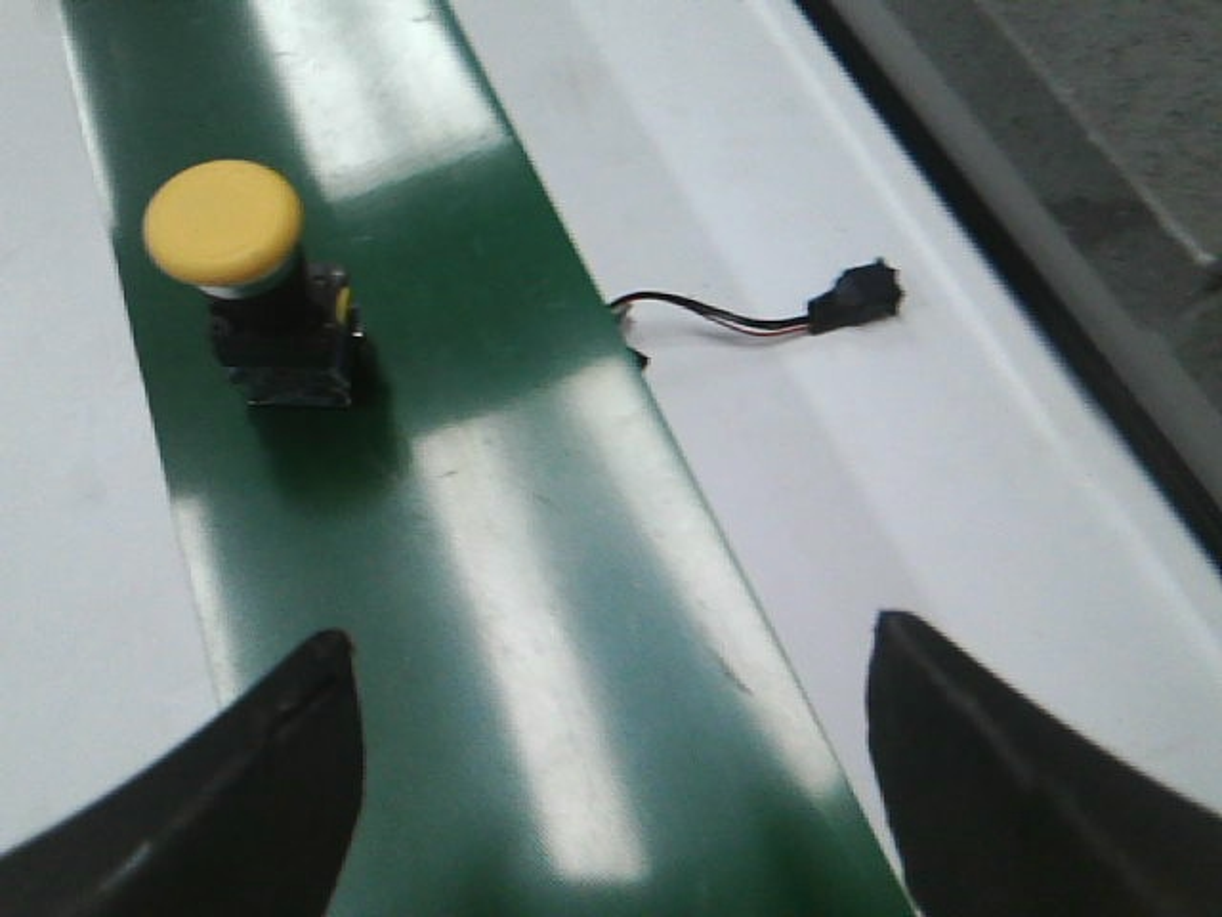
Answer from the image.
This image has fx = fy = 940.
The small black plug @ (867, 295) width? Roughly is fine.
To fit around the small black plug @ (867, 295), the fingers should spread 2 centimeters.
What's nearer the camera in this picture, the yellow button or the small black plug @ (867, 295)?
Comparing how far the yellow button and the small black plug @ (867, 295) are from the camera, the nearer is the yellow button.
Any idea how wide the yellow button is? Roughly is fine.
The estimated width of the yellow button is 3 centimeters.
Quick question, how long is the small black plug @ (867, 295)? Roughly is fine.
The maximum extent of the small black plug @ (867, 295) is roughly 4 centimeters.
